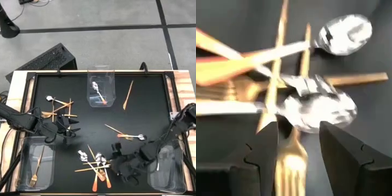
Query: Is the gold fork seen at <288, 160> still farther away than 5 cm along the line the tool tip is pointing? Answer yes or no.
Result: no
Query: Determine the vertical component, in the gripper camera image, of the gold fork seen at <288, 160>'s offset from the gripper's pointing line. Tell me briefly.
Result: 4.5 cm down in the wrist view.
